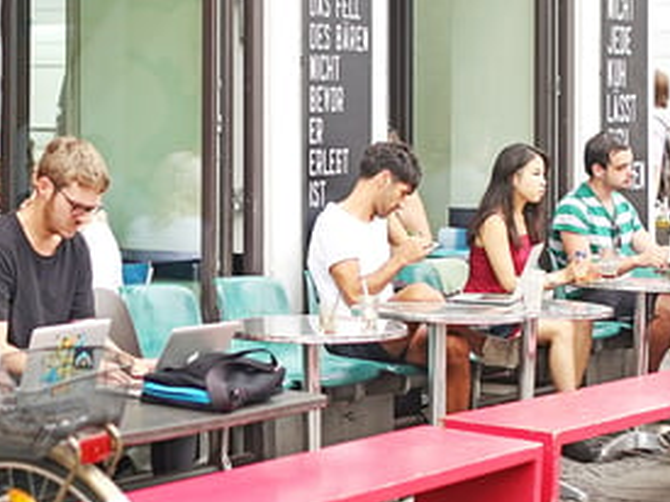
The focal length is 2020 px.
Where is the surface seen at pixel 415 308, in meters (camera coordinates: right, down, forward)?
(0.32, 0.23, 8.15)

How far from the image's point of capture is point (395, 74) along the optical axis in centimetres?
1327

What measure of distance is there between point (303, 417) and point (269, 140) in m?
1.46

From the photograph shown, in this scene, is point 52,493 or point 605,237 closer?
point 52,493

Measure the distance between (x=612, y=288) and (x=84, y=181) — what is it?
12.5 feet

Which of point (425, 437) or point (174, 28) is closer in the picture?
point (425, 437)

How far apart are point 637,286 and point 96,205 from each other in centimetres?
371

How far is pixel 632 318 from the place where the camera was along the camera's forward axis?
415 inches

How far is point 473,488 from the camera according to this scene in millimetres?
6915

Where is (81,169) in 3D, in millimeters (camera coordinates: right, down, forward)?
(-815, -262, 6469)

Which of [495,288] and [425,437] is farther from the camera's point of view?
[495,288]

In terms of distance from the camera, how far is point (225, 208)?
899 cm

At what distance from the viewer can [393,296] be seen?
8645 millimetres

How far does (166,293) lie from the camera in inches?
313

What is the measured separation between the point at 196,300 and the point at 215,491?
218cm

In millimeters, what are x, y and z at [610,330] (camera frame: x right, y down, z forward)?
(1420, 407, 10581)

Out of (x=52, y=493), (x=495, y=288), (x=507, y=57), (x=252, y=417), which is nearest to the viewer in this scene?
(x=52, y=493)

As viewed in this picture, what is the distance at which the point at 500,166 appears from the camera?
912 cm

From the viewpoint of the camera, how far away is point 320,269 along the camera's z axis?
28.4 feet

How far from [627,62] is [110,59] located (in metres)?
3.69

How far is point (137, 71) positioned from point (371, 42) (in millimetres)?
1133

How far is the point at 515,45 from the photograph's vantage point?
39.7 ft

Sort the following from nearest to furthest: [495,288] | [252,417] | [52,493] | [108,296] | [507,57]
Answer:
[52,493]
[252,417]
[108,296]
[495,288]
[507,57]
